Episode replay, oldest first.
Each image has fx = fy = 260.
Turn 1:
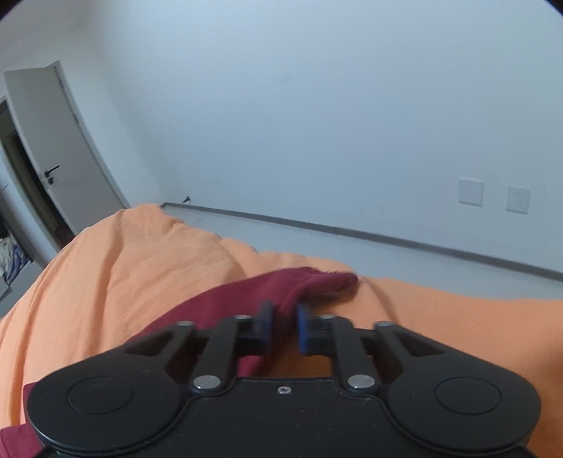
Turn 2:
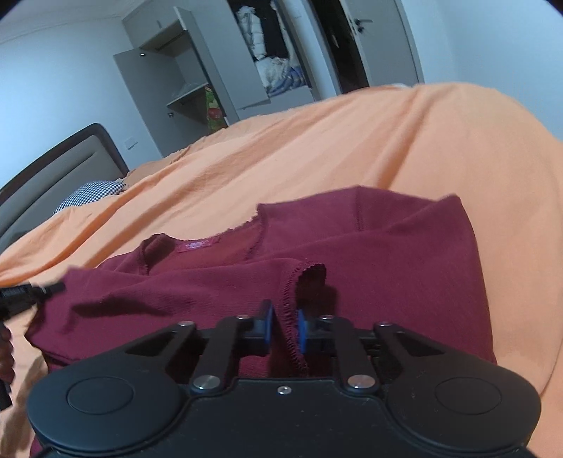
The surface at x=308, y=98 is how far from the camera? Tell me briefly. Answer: The surface at x=308, y=98 sits 2.30 m from the camera.
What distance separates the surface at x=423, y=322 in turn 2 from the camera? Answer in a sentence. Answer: The camera sees the surface at x=423, y=322 in turn 2 at a depth of 0.14 m.
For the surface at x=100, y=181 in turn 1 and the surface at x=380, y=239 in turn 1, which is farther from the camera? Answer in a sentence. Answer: Of the surface at x=100, y=181 in turn 1 and the surface at x=380, y=239 in turn 1, the one sitting further away is the surface at x=100, y=181 in turn 1.
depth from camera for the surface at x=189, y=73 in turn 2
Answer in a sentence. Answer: Looking through the camera, the surface at x=189, y=73 in turn 2 is about 2.75 m away.
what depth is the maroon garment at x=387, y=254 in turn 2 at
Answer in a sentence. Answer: By my estimate, the maroon garment at x=387, y=254 in turn 2 is 0.19 m from the camera.
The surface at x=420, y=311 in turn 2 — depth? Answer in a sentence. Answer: The surface at x=420, y=311 in turn 2 has a depth from the camera of 0.14 m.
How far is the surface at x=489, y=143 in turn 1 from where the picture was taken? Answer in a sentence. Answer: From where the picture was taken, the surface at x=489, y=143 in turn 1 is about 0.74 m away.
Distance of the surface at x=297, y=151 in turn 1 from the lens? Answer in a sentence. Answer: From the lens, the surface at x=297, y=151 in turn 1 is about 1.25 m away.
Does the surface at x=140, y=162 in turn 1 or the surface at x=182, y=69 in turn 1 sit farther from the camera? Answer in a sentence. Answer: Ranking the surface at x=140, y=162 in turn 1 and the surface at x=182, y=69 in turn 1 by depth, the farther comes out as the surface at x=140, y=162 in turn 1.
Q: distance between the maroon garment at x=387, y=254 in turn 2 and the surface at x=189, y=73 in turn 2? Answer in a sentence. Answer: The direct distance between the maroon garment at x=387, y=254 in turn 2 and the surface at x=189, y=73 in turn 2 works out to 3.63 m.
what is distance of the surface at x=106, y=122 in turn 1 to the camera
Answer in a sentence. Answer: The z-distance from the camera to the surface at x=106, y=122 in turn 1 is 1.76 m.
